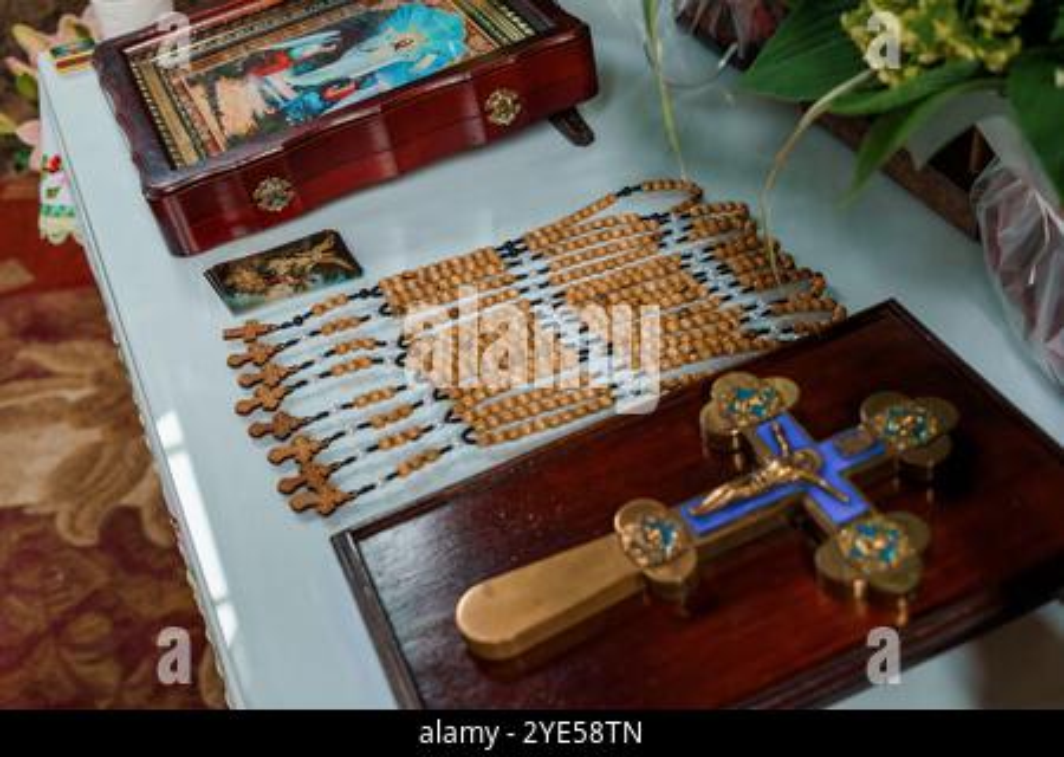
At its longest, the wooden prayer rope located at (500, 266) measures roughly 0.39 m.
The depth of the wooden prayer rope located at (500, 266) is 1.53 m.
